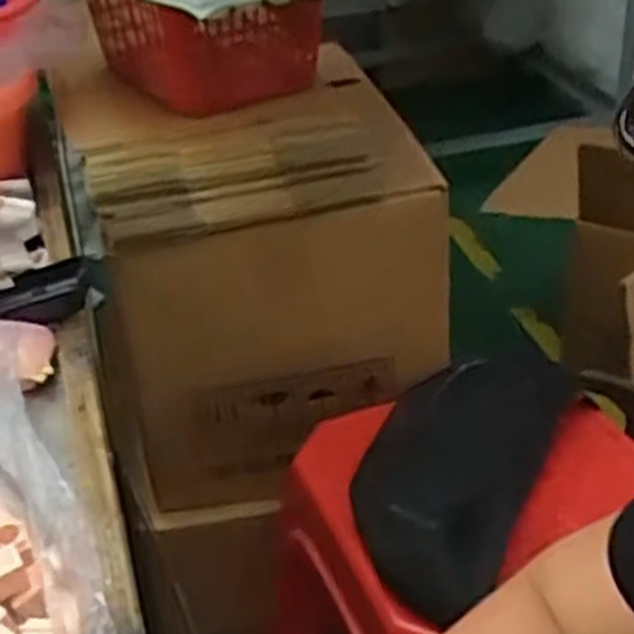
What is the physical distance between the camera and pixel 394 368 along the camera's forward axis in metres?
1.025

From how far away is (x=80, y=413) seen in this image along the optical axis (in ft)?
2.171

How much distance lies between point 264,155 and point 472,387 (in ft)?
0.883

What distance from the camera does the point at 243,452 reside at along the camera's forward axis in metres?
1.011

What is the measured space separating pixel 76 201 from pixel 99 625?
0.508 metres

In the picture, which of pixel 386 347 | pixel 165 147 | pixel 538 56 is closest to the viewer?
pixel 165 147

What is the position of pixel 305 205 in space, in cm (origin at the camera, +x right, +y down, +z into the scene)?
(-1.1, -10.0, 90.0)

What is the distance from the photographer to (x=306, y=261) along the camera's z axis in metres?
0.926

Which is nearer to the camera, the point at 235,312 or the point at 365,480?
the point at 365,480

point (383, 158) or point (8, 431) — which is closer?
point (8, 431)

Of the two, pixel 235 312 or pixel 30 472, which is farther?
pixel 235 312

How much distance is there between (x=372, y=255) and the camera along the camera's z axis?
95.2cm

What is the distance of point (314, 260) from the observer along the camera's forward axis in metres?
0.930

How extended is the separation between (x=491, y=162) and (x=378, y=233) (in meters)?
1.176

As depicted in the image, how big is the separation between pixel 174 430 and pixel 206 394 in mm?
47

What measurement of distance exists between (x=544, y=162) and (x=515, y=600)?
4.268 feet

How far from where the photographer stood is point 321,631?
1.156 metres

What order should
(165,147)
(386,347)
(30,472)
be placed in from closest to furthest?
(30,472)
(165,147)
(386,347)

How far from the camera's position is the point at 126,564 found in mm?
555

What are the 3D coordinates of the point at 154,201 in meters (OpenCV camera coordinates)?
(-0.140, -0.099, 0.861)

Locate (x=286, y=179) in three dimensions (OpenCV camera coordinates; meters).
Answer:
(-0.027, -0.122, 0.888)

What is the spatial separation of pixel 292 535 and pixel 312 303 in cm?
21.2

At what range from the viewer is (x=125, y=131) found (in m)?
0.883
